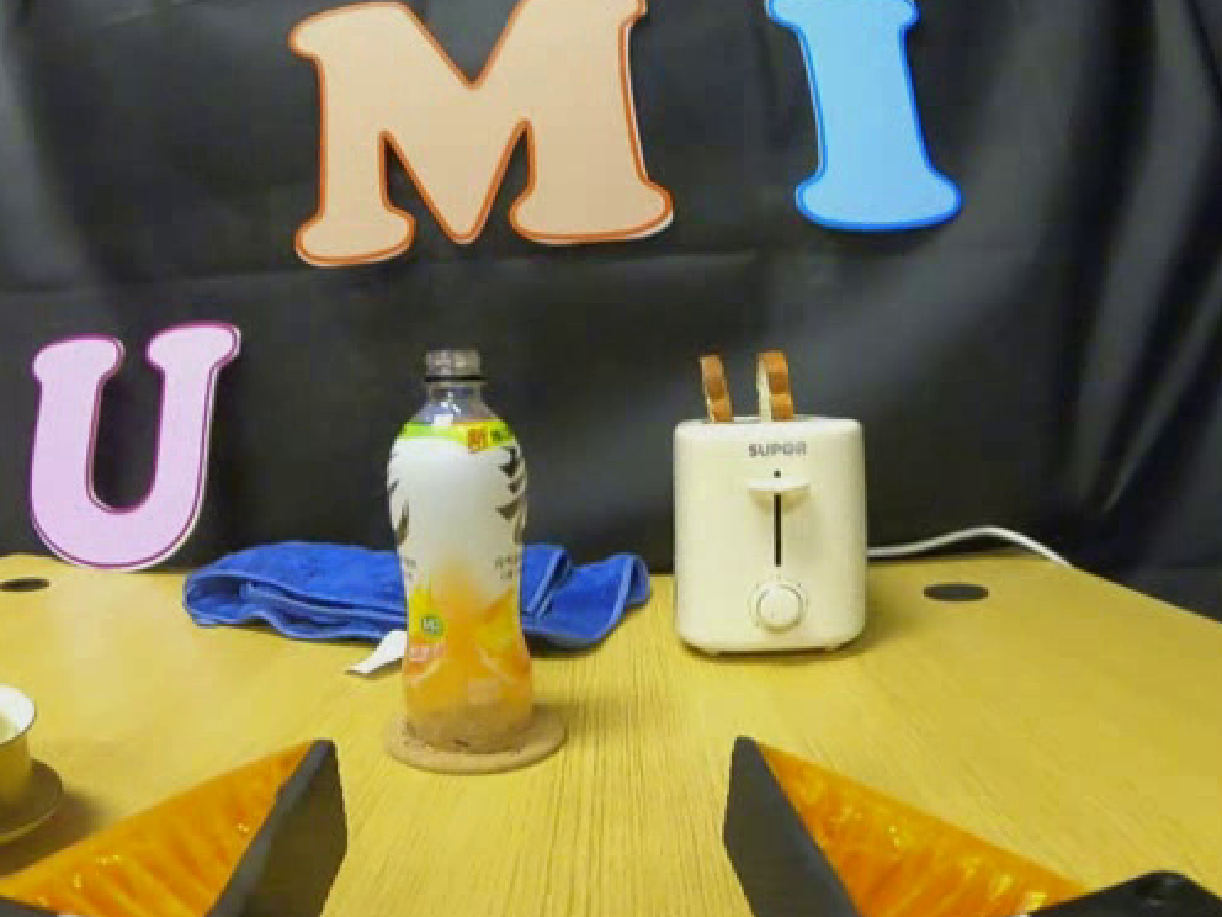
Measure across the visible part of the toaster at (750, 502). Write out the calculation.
Real span ≈ 12.1 cm
Edge pixels: (673, 502), (865, 502)
Span in pixels = 865 - 673 = 192 px
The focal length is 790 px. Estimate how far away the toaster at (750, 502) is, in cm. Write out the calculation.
Distance = focal length × real span / span in pixels = 790 × 12.1 / 192 = 49.8 cm
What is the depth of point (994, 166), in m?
0.627
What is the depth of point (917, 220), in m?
0.650
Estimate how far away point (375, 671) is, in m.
0.483
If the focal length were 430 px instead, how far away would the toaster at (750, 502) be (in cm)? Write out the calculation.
Distance = focal length × real span / span in pixels = 430 × 12.1 / 192 = 27.1 cm
